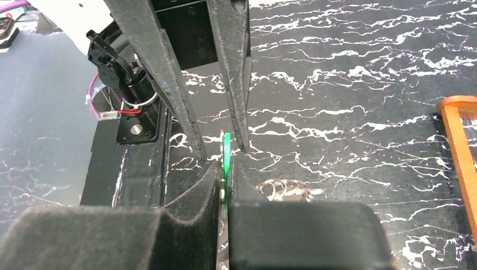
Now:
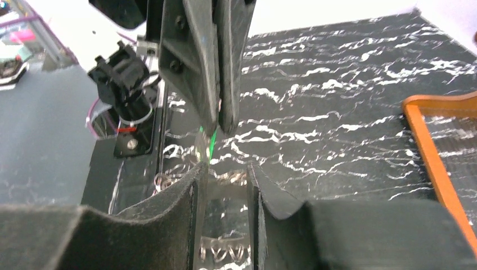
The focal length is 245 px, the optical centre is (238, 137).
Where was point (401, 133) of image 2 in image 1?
[433, 137]
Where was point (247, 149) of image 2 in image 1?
[261, 143]
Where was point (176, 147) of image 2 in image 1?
[184, 135]
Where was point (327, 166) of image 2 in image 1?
[347, 170]
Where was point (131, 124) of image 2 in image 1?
[135, 105]
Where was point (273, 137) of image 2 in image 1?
[290, 132]
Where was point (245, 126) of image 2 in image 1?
[260, 115]
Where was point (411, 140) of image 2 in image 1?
[444, 147]
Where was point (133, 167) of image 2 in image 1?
[137, 155]
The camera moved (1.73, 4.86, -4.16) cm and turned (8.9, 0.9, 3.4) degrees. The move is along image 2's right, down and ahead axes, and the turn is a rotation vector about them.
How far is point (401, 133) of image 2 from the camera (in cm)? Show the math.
Match in image 1: (433, 137)
Lens distortion: small
Corrected for the turn = (433, 137) rotated by (-8.9, -0.9, -3.4) degrees = (429, 164)
Disparity in y = 164 − 133 = 31 px
Pixels from centre = 164 − 137 = 27 px
Depth = (focal length × move down − pixels from centre × move ahead) ÷ disparity = (245 × 4.86 − 27 × (-4.16)) ÷ 31 = (1190.7 − (-112.32)) ÷ 31 = 1303.02 ÷ 31 = 42.0 cm
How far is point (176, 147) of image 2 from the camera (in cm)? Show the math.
Match in image 1: (184, 135)
Lens distortion: small
Corrected for the turn = (184, 135) rotated by (-8.9, -0.9, -3.4) degrees = (180, 177)
Disparity in y = 177 − 147 = 30 px
Pixels from centre = 177 − 137 = 40 px
Depth = (focal length × move down − pixels from centre × move ahead) ÷ disparity = (245 × 4.86 − 40 × (-4.16)) ÷ 30 = (1190.7 − (-166.4)) ÷ 30 = 1357.1 ÷ 30 = 45.2 cm
